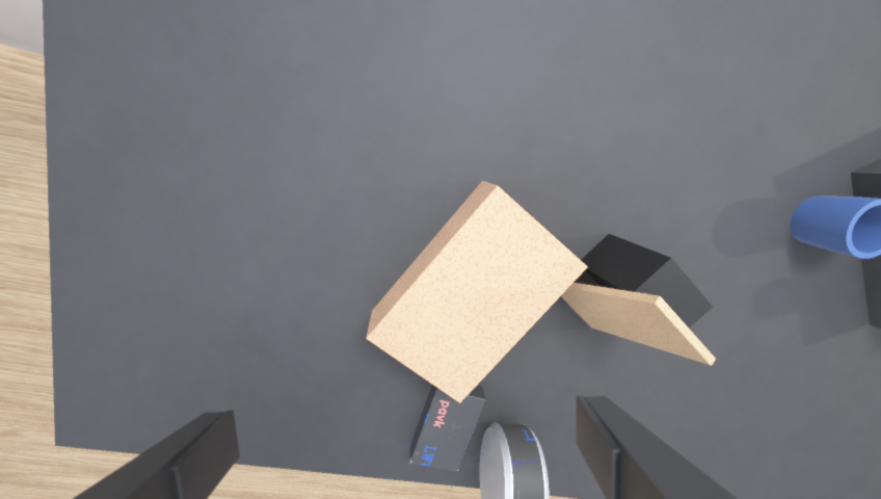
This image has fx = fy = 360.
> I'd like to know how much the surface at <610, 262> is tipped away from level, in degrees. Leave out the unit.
90
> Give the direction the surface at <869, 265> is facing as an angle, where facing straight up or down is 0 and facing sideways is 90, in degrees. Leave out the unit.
90
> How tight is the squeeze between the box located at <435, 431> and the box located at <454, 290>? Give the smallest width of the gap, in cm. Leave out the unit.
1.1
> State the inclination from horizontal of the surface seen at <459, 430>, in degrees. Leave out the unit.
0
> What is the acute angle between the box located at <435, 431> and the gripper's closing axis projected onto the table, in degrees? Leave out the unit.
69
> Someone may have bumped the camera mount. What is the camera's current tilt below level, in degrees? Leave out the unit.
75
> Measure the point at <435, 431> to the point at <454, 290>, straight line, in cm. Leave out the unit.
14.8
